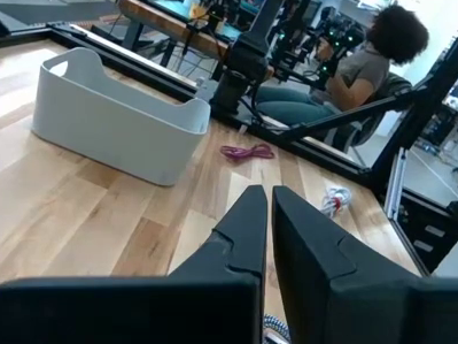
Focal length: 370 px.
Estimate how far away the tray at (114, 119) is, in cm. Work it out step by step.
Actual size ≈ 18.7 cm
Edges: (38, 82), (196, 148)
Size in pixels = √((196 - 38)² + (148 - 82)²) = 171 px
Distance = focal length · actual size / size in pixels = 370 · 18.7 / 171 = 40.5 cm
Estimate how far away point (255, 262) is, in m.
0.06
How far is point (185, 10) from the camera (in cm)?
195.0
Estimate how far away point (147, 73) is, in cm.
75.9
